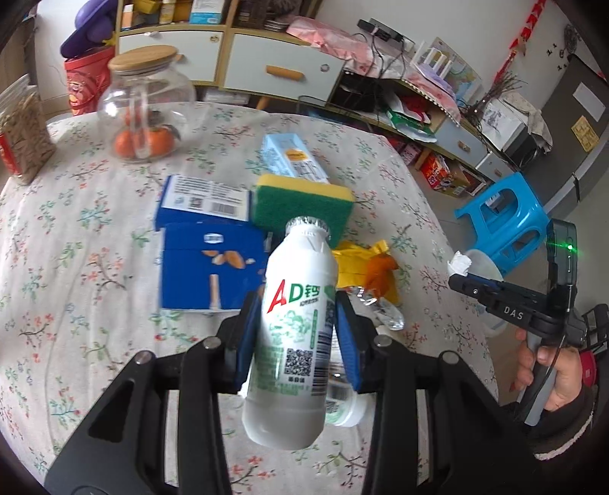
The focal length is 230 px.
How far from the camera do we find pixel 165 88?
18.7 cm

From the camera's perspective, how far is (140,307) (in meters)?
0.157

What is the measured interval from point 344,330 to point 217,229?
138 millimetres

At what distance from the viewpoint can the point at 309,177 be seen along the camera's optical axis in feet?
0.835

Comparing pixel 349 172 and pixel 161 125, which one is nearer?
pixel 161 125

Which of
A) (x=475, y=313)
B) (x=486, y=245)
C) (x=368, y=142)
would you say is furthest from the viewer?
(x=486, y=245)

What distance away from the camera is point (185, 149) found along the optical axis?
25.9 cm

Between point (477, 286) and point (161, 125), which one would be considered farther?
point (161, 125)

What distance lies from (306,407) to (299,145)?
277 millimetres

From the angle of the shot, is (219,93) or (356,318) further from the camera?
(219,93)

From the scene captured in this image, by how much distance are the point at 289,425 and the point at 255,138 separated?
336 millimetres

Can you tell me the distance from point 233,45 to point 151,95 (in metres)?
0.547

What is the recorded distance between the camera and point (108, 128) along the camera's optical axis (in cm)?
17.7

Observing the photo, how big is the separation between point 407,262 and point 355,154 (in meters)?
0.206

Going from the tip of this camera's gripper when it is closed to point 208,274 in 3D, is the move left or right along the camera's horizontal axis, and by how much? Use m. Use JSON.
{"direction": "left", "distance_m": 0.067}

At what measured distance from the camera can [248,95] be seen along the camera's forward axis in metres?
0.697

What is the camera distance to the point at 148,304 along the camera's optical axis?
16.1 cm

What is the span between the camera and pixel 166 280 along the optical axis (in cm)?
15.6

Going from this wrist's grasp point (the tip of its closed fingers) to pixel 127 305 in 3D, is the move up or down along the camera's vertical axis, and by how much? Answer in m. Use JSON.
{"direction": "down", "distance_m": 0.020}

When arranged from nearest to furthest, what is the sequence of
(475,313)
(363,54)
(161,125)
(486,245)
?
(161,125) < (475,313) < (363,54) < (486,245)

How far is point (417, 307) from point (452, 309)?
75 millimetres

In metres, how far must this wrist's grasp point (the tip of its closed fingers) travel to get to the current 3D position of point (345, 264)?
0.109

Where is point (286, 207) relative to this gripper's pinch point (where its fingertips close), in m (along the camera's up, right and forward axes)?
(0.063, -0.008, 0.071)

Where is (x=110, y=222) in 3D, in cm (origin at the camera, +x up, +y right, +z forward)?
(1.7, -18.6, 18.2)

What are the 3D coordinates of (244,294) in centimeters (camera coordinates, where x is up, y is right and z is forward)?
(-4.3, -4.0, 17.7)

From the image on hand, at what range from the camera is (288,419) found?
0.244 ft

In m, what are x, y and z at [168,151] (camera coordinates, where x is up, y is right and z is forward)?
(0.108, -0.156, 0.243)
